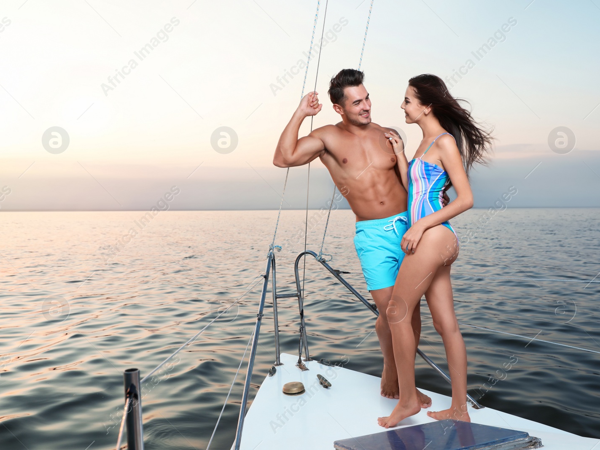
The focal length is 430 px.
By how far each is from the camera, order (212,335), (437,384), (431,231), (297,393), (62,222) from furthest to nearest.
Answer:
(62,222), (212,335), (437,384), (297,393), (431,231)

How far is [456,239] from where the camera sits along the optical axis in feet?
6.98

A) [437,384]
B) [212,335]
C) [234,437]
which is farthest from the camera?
[212,335]

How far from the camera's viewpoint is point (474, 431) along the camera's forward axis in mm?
1655

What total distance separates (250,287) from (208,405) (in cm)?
114

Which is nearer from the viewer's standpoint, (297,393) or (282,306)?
(297,393)

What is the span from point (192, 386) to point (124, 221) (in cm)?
5181

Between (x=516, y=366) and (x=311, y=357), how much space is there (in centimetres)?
235

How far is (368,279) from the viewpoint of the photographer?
2471 millimetres

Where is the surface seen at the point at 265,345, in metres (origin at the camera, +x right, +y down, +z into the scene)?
(-0.43, 1.48, 5.28)

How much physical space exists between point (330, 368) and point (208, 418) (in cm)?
117

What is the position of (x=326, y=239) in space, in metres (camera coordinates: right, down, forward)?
(1.15, 0.60, 18.09)

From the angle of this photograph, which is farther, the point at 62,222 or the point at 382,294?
the point at 62,222

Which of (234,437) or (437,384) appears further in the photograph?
(437,384)

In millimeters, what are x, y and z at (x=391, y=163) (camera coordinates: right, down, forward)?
(539, -360, 2506)

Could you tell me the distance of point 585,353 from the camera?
15.1 ft

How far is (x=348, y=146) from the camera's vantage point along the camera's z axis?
100 inches

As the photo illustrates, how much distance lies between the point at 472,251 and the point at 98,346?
1094 cm

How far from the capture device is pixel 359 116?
2.49m

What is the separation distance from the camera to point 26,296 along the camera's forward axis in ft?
29.1

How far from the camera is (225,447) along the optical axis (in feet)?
10.2

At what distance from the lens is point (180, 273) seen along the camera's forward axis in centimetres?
1094

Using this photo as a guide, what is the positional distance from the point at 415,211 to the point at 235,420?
2.40 m
